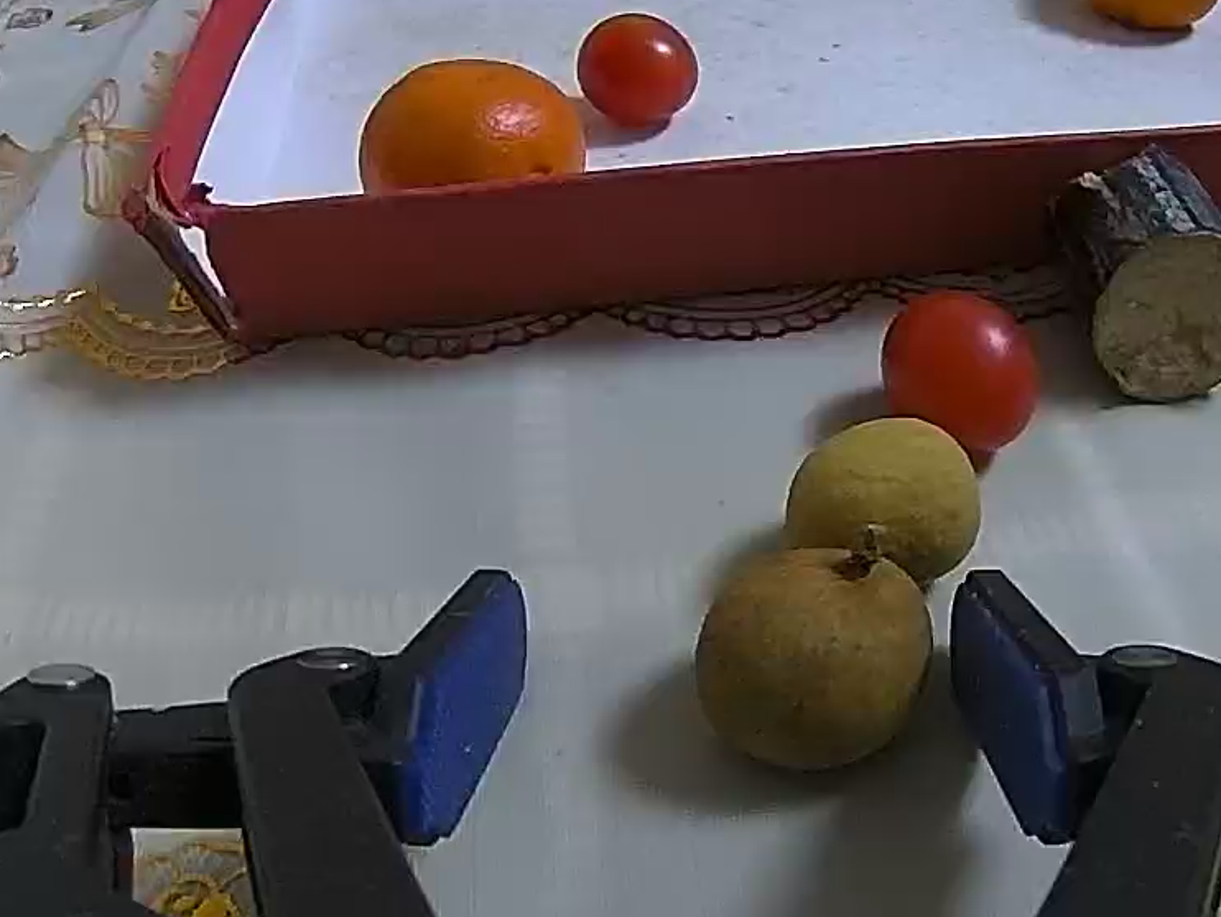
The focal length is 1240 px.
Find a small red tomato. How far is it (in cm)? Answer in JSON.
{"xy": [956, 363], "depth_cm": 19.4}
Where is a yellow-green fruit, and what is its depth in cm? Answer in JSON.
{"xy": [900, 483], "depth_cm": 16.8}
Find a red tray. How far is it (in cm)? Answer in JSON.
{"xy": [910, 73], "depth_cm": 31.5}
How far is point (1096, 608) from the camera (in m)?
0.175
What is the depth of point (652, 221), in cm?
21.4
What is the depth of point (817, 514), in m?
0.166
